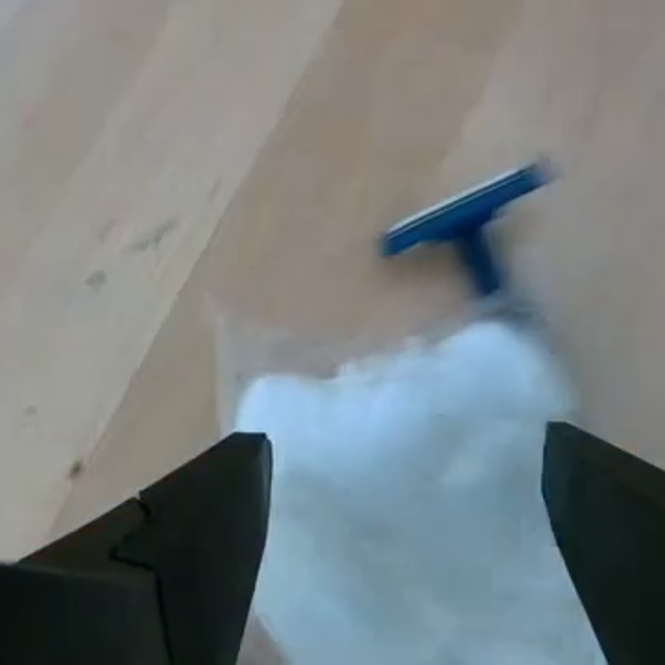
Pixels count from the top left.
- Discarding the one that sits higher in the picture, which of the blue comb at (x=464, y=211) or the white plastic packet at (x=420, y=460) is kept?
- the white plastic packet
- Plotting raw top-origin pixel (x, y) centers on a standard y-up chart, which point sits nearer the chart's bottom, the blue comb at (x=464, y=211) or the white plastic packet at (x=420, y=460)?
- the blue comb
